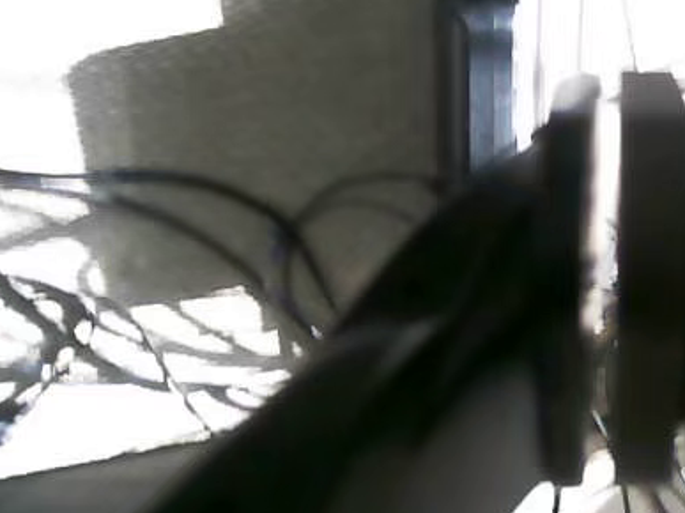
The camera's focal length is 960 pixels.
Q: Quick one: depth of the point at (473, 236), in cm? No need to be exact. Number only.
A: 9
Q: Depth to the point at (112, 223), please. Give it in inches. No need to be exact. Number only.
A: 28
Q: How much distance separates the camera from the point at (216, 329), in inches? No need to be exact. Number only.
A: 30
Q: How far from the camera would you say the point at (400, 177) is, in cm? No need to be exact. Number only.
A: 71
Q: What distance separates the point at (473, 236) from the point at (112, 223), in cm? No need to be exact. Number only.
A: 64
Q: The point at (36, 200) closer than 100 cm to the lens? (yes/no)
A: yes
